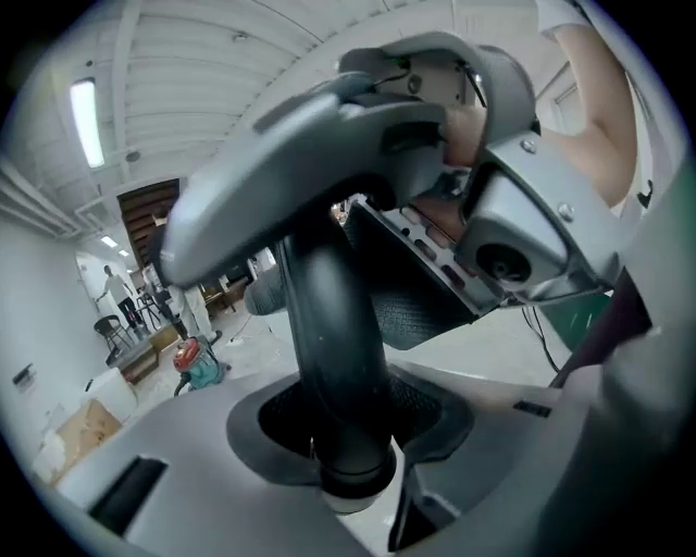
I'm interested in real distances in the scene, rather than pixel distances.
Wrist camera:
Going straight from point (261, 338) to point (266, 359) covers 0.38 m.
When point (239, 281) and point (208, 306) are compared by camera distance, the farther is point (239, 281).
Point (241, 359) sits 1.37 m from the camera.
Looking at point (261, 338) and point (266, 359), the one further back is point (261, 338).
